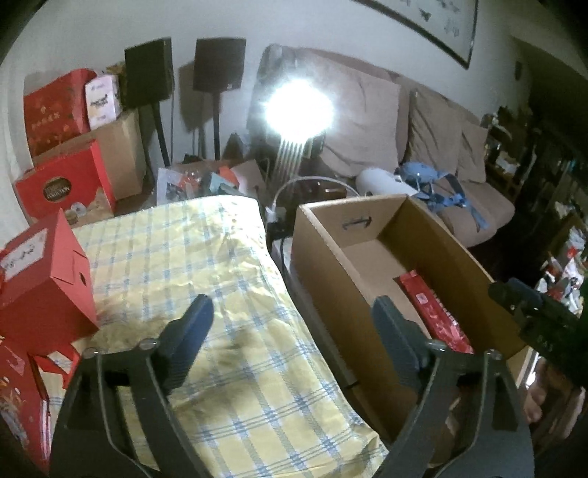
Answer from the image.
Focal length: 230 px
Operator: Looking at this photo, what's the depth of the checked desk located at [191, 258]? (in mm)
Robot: about 262 millimetres
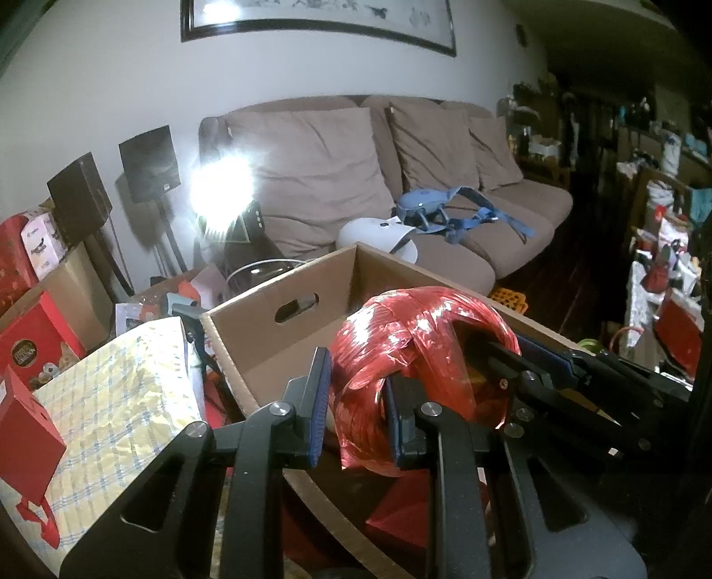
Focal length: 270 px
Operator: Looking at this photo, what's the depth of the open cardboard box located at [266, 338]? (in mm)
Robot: about 351 millimetres
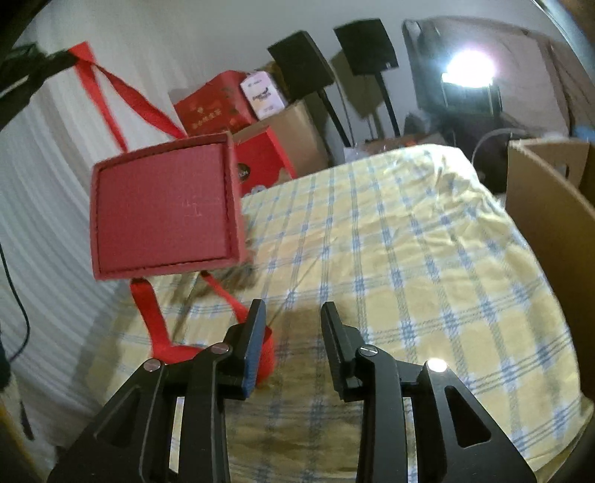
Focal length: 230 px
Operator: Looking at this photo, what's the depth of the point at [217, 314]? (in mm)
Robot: about 215 millimetres
